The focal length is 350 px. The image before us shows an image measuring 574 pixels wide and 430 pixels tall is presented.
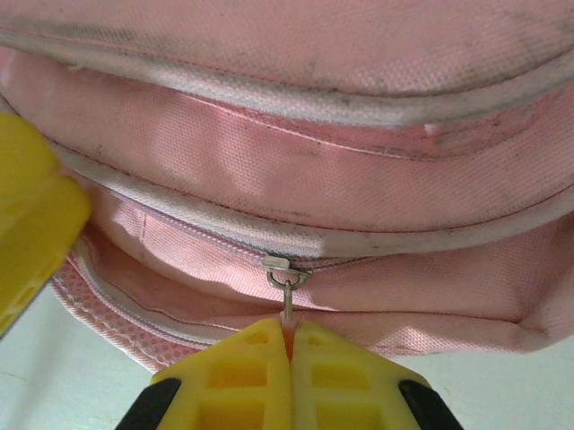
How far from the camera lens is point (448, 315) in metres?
0.113

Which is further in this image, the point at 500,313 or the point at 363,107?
the point at 500,313

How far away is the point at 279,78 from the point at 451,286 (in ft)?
0.270

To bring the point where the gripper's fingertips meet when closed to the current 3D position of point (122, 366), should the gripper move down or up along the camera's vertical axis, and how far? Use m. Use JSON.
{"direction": "down", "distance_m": 0.060}

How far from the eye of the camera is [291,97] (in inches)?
3.25

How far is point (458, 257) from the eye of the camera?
11.1cm

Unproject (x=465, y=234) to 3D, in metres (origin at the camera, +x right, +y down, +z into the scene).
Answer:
(0.048, 0.005, 0.093)

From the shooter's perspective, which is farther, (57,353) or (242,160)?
(57,353)

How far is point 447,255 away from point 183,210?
8.3 cm

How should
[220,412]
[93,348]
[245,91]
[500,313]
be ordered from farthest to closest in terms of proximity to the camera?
[93,348], [500,313], [245,91], [220,412]

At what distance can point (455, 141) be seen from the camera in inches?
3.50

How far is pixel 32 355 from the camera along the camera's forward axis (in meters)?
0.237

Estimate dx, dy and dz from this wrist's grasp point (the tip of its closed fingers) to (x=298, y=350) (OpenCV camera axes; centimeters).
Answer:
(0.1, -0.4, -1.9)

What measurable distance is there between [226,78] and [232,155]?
0.022 meters

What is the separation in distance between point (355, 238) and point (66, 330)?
21.9 cm

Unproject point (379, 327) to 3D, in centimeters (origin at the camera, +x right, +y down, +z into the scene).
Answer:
(3.1, 3.7, 11.6)

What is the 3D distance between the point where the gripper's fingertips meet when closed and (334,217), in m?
0.035

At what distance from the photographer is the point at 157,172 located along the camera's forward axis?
0.107m

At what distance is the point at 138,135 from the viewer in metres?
0.109

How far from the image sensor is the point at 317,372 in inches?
2.81

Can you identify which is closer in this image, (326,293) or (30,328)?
(326,293)

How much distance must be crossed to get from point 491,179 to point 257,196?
0.062m

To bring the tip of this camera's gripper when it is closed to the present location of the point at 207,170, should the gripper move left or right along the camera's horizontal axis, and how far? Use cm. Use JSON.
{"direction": "left", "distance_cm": 2.4}

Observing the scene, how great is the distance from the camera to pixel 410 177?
0.096 m

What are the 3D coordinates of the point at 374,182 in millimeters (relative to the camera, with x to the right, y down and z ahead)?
(25, -9, 97)

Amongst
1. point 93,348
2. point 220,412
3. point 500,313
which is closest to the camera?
point 220,412
